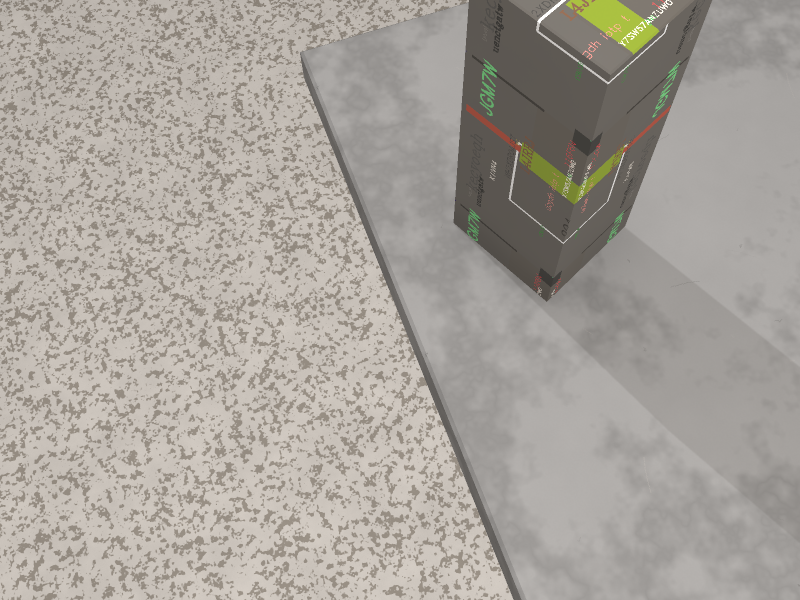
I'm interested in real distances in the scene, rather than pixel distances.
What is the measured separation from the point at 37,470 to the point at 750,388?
3.385ft

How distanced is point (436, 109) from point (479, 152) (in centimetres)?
12.7

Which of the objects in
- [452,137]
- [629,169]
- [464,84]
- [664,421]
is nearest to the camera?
[464,84]

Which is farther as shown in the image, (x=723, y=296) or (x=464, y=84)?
(x=723, y=296)

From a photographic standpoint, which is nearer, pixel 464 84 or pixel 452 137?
pixel 464 84

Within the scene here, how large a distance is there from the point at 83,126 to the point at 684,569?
50.54 inches

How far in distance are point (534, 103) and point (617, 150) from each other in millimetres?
51

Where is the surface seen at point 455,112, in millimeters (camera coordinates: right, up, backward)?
(34, 115, -608)

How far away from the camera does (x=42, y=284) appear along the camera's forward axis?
1417 mm

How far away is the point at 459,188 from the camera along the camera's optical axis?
0.54 m

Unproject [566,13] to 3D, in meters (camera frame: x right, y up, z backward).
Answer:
(0.064, 0.111, -0.383)

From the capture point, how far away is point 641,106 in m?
0.43

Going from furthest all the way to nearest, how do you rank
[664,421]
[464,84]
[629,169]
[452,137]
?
1. [452,137]
2. [664,421]
3. [629,169]
4. [464,84]

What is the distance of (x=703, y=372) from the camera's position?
20.99 inches

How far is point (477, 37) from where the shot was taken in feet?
1.38

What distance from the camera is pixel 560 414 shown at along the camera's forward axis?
0.52 meters

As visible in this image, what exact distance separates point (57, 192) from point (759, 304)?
118.4 centimetres

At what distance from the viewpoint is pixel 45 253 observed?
1.44m

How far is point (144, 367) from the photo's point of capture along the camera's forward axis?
4.463 ft

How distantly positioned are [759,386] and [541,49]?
241 millimetres

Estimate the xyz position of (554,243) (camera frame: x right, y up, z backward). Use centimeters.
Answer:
(7.7, 2.8, -49.7)

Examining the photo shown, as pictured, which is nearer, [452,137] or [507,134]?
[507,134]

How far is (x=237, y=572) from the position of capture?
1240 millimetres
